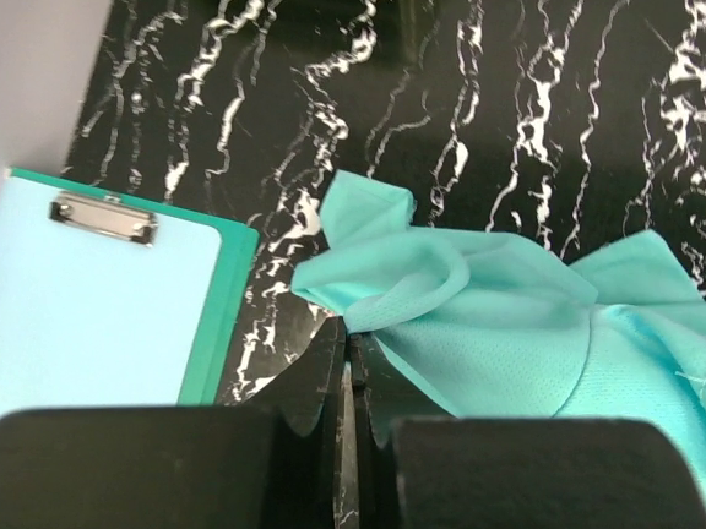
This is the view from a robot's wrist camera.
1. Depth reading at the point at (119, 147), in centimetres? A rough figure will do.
43 centimeters
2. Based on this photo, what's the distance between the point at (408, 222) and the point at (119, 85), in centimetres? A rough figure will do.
29 centimeters
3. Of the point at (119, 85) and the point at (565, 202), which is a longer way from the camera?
the point at (119, 85)
